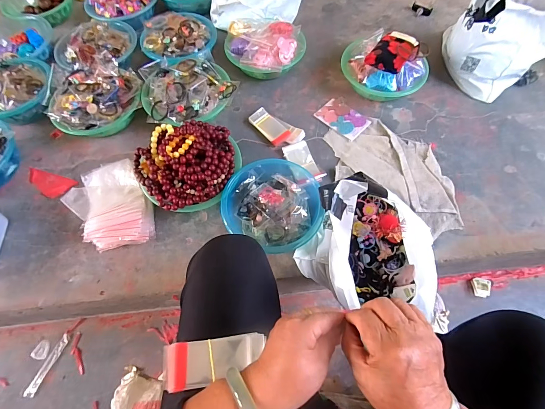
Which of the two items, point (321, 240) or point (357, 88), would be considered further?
point (357, 88)

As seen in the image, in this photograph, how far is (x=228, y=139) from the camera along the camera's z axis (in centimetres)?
74.4

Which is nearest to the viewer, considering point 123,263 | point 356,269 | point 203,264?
point 203,264

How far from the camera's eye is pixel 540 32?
851 mm

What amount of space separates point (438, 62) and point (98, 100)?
103.1 cm

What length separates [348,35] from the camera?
1.04 m

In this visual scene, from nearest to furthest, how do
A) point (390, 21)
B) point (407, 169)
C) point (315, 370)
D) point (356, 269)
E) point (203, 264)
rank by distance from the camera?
point (315, 370) < point (203, 264) < point (356, 269) < point (407, 169) < point (390, 21)

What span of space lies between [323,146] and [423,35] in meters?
0.62

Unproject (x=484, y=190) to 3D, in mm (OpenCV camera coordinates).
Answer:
(548, -36, 782)

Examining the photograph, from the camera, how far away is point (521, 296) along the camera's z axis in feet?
2.76

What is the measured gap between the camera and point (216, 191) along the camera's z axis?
685mm

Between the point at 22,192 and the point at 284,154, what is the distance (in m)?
0.69

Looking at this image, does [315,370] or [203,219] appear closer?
[315,370]

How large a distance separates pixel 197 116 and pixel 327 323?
0.66 m

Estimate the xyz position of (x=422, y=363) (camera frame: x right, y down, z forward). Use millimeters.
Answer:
(127, 135, 257)

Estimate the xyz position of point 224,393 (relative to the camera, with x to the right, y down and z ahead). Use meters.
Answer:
(-0.044, 0.172, 0.275)

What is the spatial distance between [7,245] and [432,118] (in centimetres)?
116.4

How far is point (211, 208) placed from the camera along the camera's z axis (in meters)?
0.74

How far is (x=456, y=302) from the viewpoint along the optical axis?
82.3 cm

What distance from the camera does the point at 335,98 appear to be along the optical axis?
0.91 m

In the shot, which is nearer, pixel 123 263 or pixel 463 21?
pixel 123 263

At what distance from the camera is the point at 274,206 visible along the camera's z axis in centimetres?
68.4

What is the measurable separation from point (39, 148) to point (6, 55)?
0.37 m
